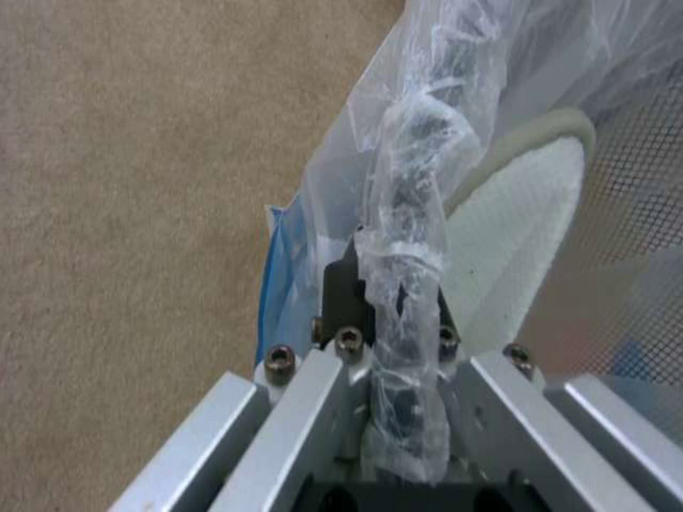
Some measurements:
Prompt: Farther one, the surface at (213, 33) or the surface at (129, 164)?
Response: The surface at (213, 33) is the more distant one.

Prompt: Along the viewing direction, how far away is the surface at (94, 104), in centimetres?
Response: It's roughly 42.4 cm from the lens.

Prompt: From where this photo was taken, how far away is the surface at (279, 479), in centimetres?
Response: Looks like 6.1 cm.

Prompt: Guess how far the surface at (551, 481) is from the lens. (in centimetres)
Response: I'd estimate 6.4 cm.

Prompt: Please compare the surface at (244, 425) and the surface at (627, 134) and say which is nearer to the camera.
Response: The surface at (244, 425) is nearer the lens.

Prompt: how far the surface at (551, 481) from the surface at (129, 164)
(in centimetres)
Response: Best guess: 47.6 cm.

